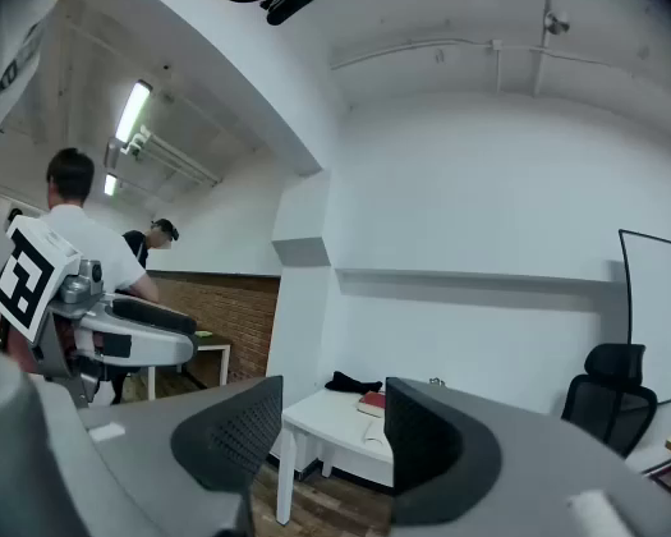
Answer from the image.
- Which is further into the scene, point (160, 297) or point (423, 171)?
= point (160, 297)
- Which is further into the scene, point (391, 425) or point (341, 459)?
= point (341, 459)
- Point (283, 298) is how far from the camera? Give it in centimetres. Digits only.
= 126.1
- Estimate the camera's range to point (382, 161). Give it in centimetres. Digits only.
= 123.1
- How far apart, point to point, are point (382, 161) and point (423, 171)? Give it in centimetres. Digits only.
= 29.6
- I want to know how far point (488, 150) is from the camera. Give it in centimetres. Digits only.
= 92.4
- what's the real distance point (283, 298) to point (341, 459)
Give it in centimetres. Digits only.
= 107.6
